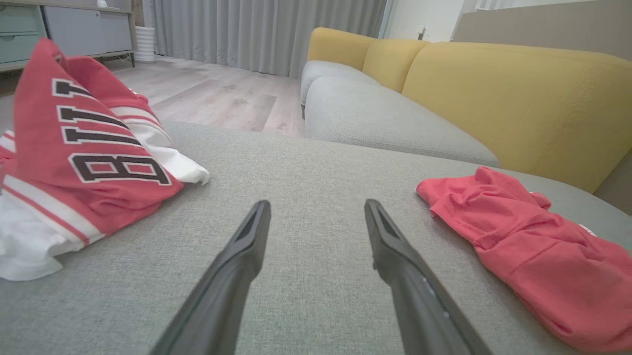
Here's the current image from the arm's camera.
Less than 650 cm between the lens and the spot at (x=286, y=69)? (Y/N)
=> Y.
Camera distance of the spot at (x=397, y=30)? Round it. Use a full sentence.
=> The range from the camera to the spot at (x=397, y=30) is 263 cm.
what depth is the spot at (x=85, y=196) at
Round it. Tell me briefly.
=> The camera depth at the spot at (x=85, y=196) is 18 cm.
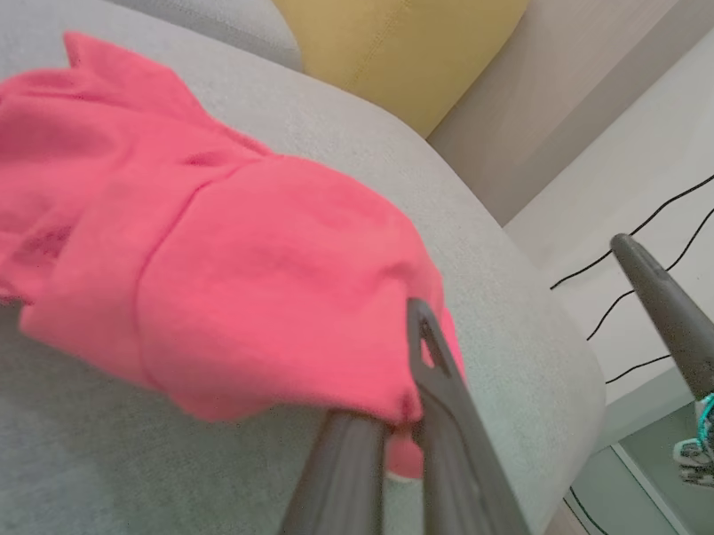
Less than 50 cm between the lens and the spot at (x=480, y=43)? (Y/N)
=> N.
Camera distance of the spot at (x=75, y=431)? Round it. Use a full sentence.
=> The range from the camera to the spot at (x=75, y=431) is 14 cm.
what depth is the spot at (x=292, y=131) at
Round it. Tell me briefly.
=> The camera depth at the spot at (x=292, y=131) is 37 cm.
